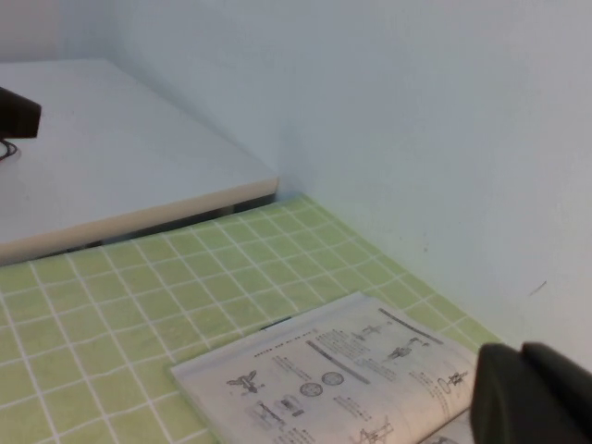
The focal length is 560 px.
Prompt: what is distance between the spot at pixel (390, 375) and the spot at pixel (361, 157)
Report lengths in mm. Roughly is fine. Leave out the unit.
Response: 308

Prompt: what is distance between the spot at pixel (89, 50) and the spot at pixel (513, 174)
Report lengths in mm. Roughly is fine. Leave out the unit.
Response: 1107

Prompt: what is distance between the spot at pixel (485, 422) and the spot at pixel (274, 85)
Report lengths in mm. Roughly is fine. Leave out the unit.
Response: 778

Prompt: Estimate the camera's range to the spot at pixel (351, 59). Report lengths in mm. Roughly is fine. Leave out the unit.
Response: 694

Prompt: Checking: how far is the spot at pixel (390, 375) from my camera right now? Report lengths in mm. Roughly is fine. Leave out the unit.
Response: 534

